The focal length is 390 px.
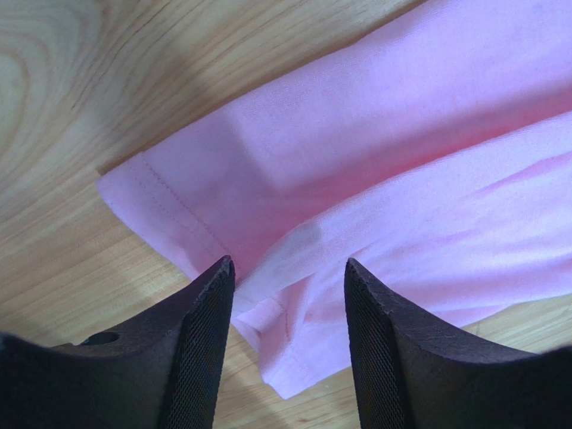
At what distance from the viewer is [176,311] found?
91 millimetres

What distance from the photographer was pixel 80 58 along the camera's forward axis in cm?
13.3

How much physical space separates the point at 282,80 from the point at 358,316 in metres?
0.090

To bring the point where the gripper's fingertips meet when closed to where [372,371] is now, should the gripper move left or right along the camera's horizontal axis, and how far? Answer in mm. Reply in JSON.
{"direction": "right", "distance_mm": 20}

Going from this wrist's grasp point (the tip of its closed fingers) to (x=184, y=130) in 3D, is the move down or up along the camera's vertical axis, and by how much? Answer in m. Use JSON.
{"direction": "up", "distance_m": 0.053}

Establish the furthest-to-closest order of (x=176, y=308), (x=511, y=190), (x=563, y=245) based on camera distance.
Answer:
1. (x=563, y=245)
2. (x=511, y=190)
3. (x=176, y=308)

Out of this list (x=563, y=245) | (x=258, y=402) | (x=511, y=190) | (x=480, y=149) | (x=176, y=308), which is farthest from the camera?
(x=258, y=402)

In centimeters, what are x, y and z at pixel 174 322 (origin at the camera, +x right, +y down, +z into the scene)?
(-2.4, 2.3, 8.4)

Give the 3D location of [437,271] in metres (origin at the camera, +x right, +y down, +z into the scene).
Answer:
(0.083, 0.032, 0.211)

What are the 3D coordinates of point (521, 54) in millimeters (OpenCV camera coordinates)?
(94, -64, 153)

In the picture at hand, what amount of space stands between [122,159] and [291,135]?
0.069 meters

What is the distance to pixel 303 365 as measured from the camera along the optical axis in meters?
0.236

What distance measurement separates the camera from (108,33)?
5.12 inches

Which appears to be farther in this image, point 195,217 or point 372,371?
point 195,217

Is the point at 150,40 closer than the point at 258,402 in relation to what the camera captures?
Yes

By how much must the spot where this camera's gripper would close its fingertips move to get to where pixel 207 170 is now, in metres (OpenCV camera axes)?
(-0.034, -0.039, 0.014)

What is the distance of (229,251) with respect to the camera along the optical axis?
18.6 cm

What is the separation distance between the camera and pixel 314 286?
198mm

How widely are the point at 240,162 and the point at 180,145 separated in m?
0.025

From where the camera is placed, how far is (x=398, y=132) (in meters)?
0.165

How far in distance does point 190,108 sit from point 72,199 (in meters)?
0.065

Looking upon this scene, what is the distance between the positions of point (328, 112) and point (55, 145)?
0.107 metres

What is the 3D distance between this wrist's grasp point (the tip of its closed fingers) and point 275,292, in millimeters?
51

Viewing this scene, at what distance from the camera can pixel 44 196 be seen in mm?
160

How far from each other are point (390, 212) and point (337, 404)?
0.185 metres

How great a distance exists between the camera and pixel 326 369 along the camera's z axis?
0.799 ft
